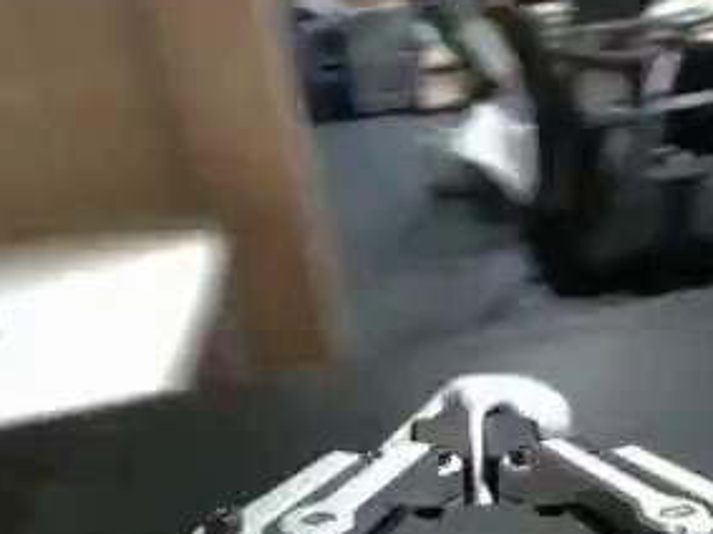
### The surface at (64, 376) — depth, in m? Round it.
0.77 meters.

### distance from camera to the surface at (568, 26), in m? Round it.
2.51 meters.

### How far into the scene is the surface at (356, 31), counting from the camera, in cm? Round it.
638 centimeters.

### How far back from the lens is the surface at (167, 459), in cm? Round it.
58 centimeters.

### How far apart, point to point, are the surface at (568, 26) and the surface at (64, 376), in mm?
2141 millimeters.

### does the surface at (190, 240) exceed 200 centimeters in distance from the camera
No.

